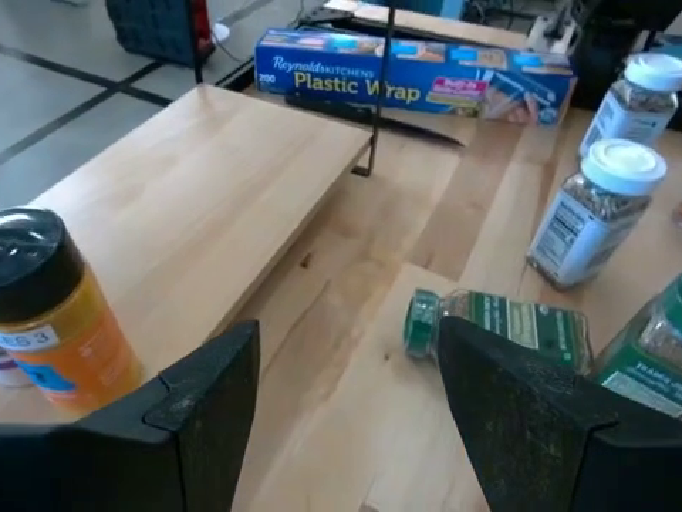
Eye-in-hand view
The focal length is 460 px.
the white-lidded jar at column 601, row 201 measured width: 5.3 centimetres
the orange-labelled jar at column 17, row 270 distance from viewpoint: 16.4 centimetres
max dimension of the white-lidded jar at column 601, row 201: 11.1 centimetres
